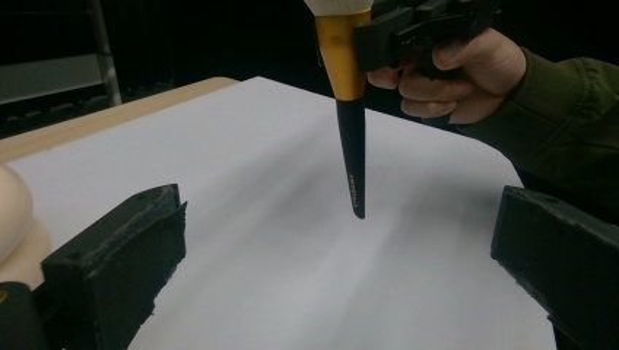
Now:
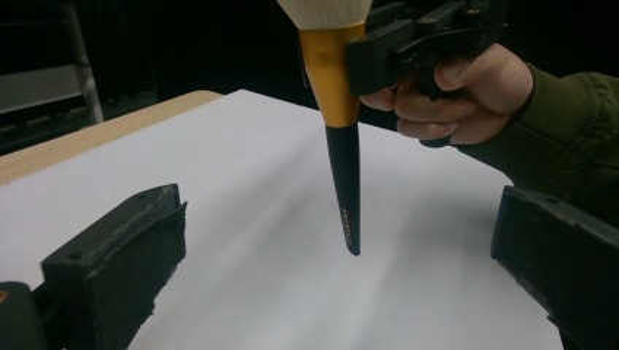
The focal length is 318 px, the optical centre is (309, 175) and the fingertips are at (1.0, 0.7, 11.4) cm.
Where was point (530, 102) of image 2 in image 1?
[523, 83]
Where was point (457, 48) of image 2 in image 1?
[451, 32]
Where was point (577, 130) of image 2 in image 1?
[567, 110]
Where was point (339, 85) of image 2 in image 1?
[348, 63]
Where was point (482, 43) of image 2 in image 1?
[473, 27]
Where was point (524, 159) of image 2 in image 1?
[519, 135]
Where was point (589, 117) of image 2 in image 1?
[578, 98]
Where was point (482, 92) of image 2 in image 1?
[478, 74]
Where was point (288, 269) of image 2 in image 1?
[297, 236]
